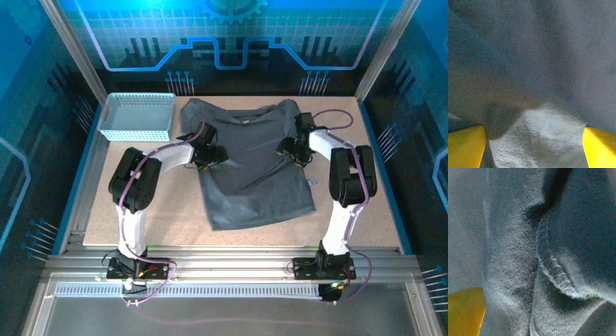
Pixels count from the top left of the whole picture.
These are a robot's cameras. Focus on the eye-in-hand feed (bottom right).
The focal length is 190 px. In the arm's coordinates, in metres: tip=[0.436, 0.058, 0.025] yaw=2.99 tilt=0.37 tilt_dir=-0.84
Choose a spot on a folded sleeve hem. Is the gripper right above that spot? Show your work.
Folded sleeve hem: at (593, 248)
Going straight down, the gripper lands at: (557, 297)
Gap right in the image ≈ 0.016 m
Gap up in the image ≈ 0.027 m
Image right, in the arm's axes = (cos(yaw), sin(yaw)) = (cos(2.99), sin(2.99)) = (-0.989, 0.151)
Image up, in the arm's axes = (-sin(yaw), cos(yaw)) = (-0.151, -0.989)
Move = gap right × image right + gap up × image up = 0.016 × (-0.989, 0.151) + 0.027 × (-0.151, -0.989) = (-0.020, -0.024) m
New position = tip + move = (0.436, 0.058) + (-0.020, -0.024) = (0.416, 0.034) m
Length of the move = √((-0.020)² + (-0.024)²) = 0.031 m
Lined up (within 0.02 m)? 0.031 ≥ 0.02, so no
